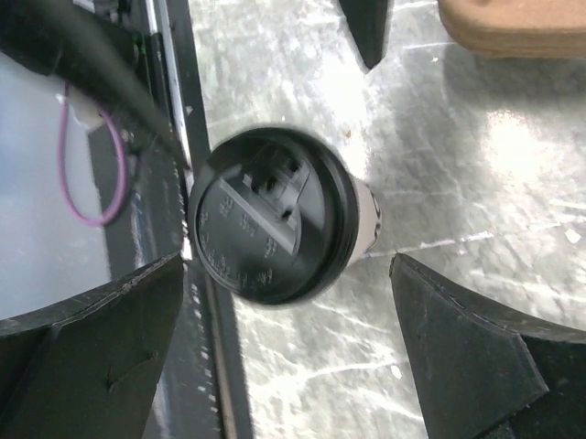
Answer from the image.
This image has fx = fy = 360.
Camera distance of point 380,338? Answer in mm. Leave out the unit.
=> 261
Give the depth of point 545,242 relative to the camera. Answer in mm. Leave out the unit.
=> 217
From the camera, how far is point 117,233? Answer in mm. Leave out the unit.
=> 387
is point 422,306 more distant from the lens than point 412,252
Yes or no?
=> No.
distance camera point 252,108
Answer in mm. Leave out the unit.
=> 317
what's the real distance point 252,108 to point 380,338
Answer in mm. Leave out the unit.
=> 217
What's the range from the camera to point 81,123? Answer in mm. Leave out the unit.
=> 421
